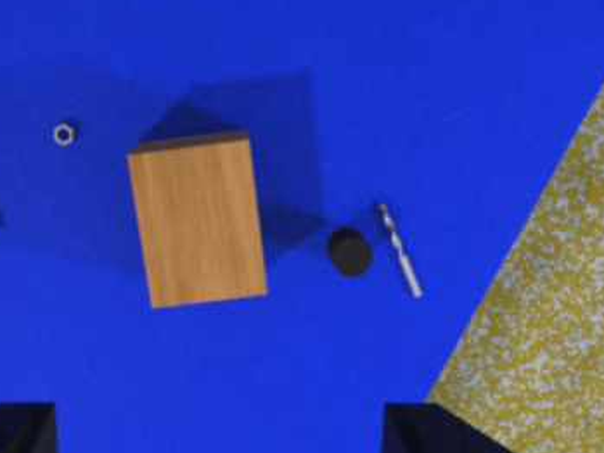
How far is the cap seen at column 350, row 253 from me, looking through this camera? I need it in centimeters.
40.7 cm.

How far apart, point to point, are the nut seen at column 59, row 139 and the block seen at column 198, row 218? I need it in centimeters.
Close to 9.0 cm.

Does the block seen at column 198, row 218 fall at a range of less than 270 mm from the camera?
no

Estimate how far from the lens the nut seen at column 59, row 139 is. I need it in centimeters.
Depth: 39.9 cm.

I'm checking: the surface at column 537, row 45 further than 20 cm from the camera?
yes

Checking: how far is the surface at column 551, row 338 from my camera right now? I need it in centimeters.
Looks like 113.9 cm.

